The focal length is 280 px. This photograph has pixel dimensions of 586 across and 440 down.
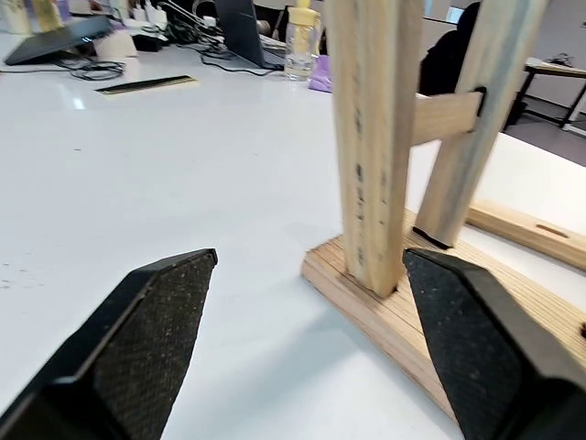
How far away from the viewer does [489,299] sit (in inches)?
2.37

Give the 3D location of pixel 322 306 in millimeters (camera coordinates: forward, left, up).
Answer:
(219, -18, -55)

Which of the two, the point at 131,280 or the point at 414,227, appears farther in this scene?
the point at 414,227

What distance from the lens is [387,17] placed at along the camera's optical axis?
0.359 feet

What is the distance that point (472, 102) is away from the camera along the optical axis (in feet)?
0.615

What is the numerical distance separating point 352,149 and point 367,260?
70mm

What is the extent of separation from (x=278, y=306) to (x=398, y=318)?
0.288 ft

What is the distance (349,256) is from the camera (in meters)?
0.188

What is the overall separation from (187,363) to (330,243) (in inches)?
6.47

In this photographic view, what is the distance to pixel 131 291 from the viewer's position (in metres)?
0.063

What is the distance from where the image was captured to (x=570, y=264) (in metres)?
0.288

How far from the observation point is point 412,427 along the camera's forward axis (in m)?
0.158

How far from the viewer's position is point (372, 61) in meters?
0.120

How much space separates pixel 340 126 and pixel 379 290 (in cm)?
10.7

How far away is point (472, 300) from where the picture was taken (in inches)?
2.43

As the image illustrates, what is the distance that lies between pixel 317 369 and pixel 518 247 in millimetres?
275

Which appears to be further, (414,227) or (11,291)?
(414,227)

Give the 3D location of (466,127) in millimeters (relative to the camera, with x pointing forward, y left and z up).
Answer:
(196, -117, 77)

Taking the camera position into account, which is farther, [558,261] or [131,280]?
[558,261]

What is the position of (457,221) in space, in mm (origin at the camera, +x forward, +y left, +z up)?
(245, -138, 14)

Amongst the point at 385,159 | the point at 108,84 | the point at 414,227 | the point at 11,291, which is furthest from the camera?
the point at 108,84

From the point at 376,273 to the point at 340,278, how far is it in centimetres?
3.1

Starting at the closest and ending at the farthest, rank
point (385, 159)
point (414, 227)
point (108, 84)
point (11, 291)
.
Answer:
1. point (385, 159)
2. point (11, 291)
3. point (414, 227)
4. point (108, 84)
